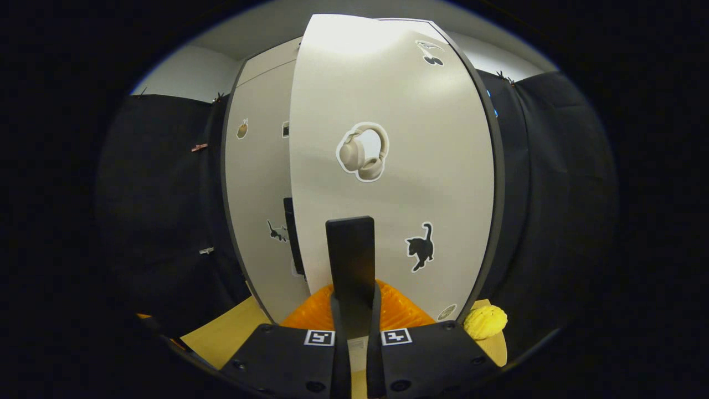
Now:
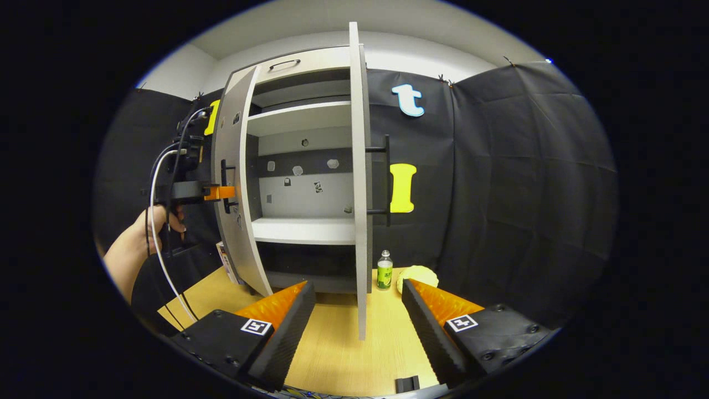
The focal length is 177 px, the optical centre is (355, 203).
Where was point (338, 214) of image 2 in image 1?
hidden
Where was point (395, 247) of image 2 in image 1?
hidden
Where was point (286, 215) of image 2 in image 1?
hidden
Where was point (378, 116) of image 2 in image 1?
hidden
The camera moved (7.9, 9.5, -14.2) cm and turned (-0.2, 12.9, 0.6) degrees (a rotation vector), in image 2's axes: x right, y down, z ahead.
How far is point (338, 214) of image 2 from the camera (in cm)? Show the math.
Match in image 1: hidden, so can't triangulate
Estimated depth ≈ 78.3 cm
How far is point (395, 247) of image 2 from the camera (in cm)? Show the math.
Match in image 1: hidden, so can't triangulate
Estimated depth ≈ 81.2 cm
